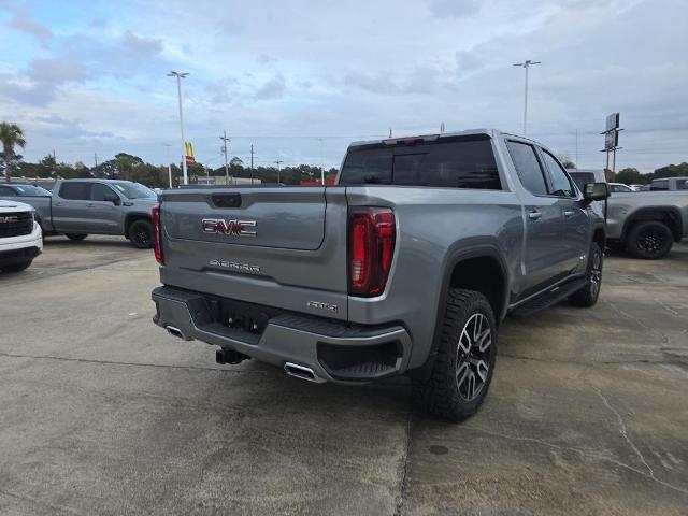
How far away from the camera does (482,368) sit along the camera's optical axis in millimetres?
3428

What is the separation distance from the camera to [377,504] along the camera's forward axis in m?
2.48

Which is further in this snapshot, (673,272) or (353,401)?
(673,272)

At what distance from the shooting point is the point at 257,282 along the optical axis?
2973 millimetres

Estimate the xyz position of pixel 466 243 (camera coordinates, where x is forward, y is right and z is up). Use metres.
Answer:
(3.06, 0.72, 0.09)

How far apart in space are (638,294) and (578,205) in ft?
8.68

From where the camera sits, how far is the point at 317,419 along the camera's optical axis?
3373 mm

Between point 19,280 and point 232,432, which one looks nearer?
point 232,432

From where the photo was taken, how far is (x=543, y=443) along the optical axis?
3.04 meters

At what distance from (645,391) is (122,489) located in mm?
3517

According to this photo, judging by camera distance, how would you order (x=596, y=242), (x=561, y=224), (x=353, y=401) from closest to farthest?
(x=353, y=401), (x=561, y=224), (x=596, y=242)

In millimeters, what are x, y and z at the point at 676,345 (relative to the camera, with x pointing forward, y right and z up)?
(4879, 3127, -823)

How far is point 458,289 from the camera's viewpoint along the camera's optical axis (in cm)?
325

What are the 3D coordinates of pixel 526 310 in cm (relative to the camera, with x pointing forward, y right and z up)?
(417, 146, -42)

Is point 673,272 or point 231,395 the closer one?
point 231,395

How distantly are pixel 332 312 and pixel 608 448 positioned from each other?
1.81 m

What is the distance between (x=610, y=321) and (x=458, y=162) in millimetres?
2887

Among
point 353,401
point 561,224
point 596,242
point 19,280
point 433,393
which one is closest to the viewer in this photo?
point 433,393

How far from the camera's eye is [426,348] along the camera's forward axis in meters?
2.82

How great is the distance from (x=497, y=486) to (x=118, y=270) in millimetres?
8440

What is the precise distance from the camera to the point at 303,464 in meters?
2.84

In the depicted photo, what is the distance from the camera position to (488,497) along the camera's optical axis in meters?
2.54

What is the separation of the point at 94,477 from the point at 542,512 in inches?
89.0
